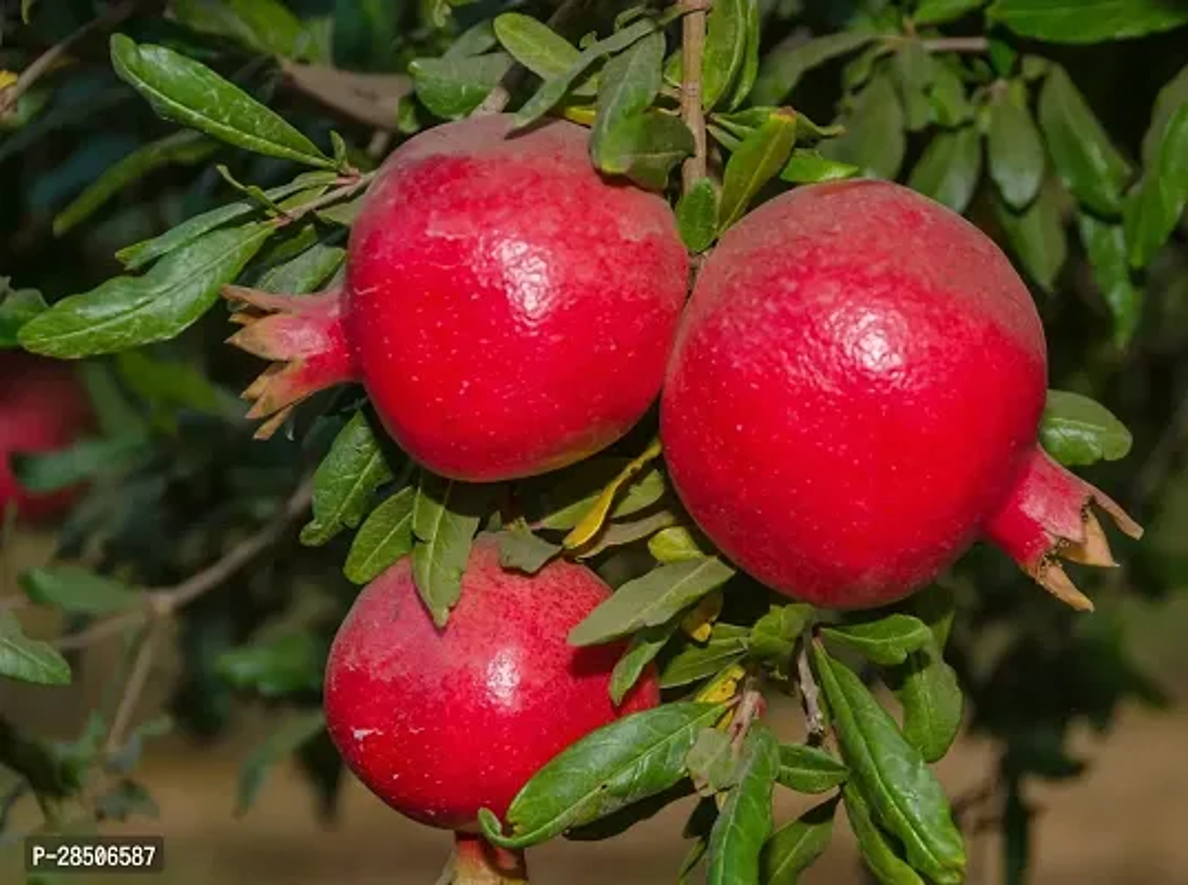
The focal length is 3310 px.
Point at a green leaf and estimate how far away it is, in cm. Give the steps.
Location: (144, 299)
Edges: (25, 348), (273, 231)
Size in the image = √((273 - 25)² + (348 - 231)²) = 274 px
Real size ≈ 5.5 cm
Distance = focal length × real size / size in the image = 3310 × 5.5 / 274 = 66.4 cm
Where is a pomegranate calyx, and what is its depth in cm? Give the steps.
Location: (1056, 527)
Edges: (1023, 474), (1091, 609)
Size in the image = √((1091 - 1023)² + (609 - 474)²) = 151 px
Real size ≈ 3.0 cm
Distance = focal length × real size / size in the image = 3310 × 3.0 / 151 = 65.8 cm
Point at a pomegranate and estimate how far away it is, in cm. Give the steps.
Location: (870, 403)
Edges: (724, 235), (1078, 607)
Size in the image = √((1078 - 724)² + (607 - 235)²) = 514 px
Real size ≈ 9.6 cm
Distance = focal length × real size / size in the image = 3310 × 9.6 / 514 = 61.8 cm
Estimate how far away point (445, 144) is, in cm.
64.0
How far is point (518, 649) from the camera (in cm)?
66.4
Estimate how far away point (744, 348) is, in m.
0.616
